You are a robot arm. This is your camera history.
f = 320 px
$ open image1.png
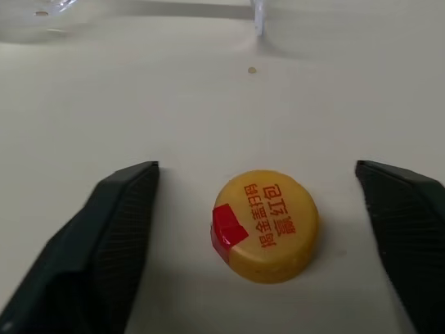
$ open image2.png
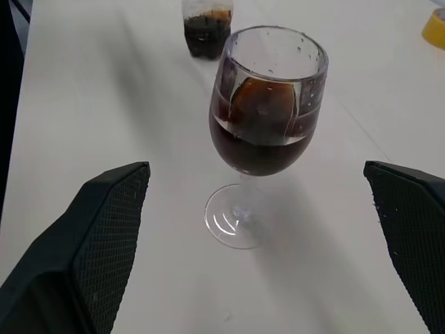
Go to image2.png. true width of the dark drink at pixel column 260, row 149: 6.3 cm
